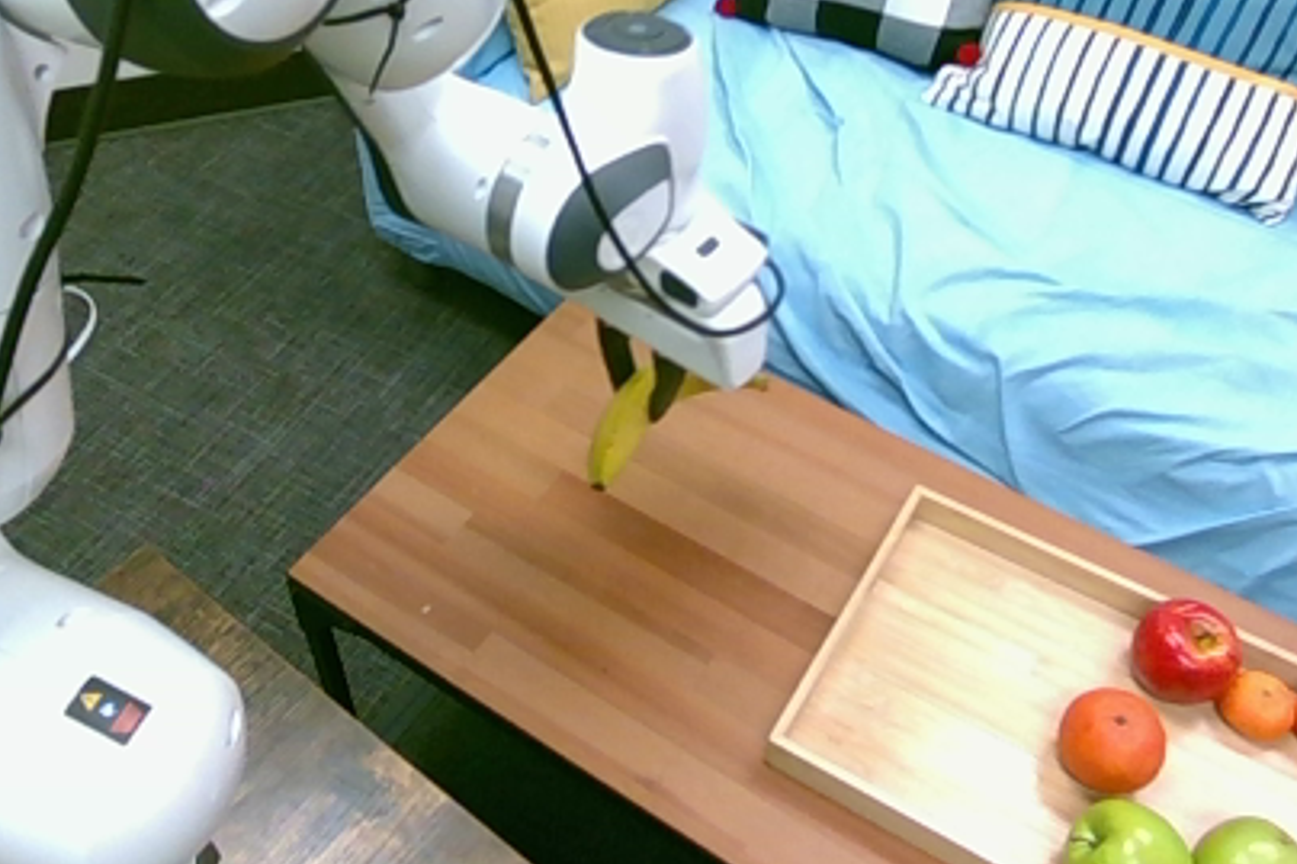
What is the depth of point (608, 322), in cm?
100.9
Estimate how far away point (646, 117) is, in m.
0.79
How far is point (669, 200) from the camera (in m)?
0.80
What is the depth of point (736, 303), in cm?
89.6
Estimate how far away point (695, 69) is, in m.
0.81
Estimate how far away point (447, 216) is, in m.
0.81
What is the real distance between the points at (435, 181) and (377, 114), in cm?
7.9
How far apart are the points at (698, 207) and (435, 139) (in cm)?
19.6
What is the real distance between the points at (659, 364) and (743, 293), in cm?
11.6
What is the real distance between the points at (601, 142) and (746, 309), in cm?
18.8
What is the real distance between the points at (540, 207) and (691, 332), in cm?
20.0
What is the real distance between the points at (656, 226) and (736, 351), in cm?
14.2
